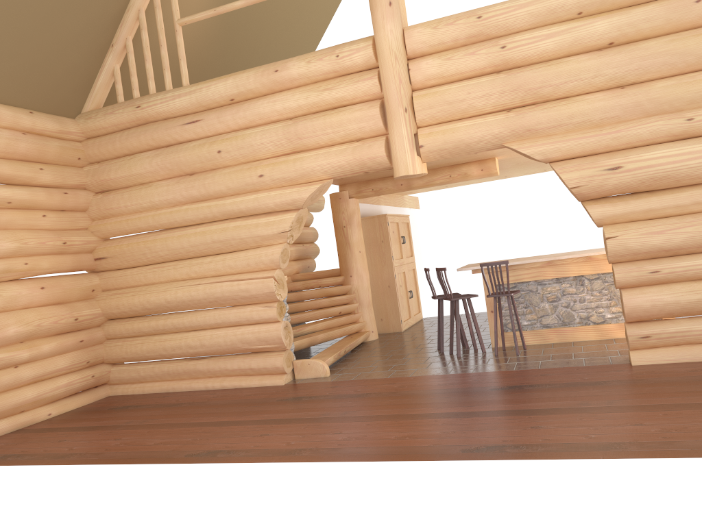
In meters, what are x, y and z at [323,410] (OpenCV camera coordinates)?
(-0.31, 1.66, 6.81)

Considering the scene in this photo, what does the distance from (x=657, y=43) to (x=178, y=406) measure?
23.9 ft

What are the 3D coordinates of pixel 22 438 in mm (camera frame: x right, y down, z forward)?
(-4016, 2153, 7443)

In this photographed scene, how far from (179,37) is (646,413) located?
788 cm

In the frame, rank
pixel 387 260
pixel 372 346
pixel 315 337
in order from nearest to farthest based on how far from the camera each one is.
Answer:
pixel 315 337 → pixel 372 346 → pixel 387 260

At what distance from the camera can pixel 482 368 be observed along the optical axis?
7845 mm

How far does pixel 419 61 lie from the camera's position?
7.74m

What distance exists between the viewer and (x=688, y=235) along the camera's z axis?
6.73m

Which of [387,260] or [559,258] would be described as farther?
[387,260]

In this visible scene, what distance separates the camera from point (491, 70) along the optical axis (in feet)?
24.7

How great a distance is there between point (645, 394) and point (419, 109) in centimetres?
420

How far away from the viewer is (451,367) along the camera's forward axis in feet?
26.9

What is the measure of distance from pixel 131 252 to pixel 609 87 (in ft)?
23.2

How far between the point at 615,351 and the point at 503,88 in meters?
3.64

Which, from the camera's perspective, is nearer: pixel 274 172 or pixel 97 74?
pixel 274 172

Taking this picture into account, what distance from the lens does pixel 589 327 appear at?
28.7ft

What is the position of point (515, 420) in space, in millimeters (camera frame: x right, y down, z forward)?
(1497, 1429, 5520)

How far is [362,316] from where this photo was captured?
38.1ft

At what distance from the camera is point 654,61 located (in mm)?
6780

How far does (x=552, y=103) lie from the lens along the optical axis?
7223mm

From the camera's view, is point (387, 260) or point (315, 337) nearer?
point (315, 337)

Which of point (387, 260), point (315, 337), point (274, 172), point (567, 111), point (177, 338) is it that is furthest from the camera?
point (387, 260)

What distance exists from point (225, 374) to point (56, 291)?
2.75 metres
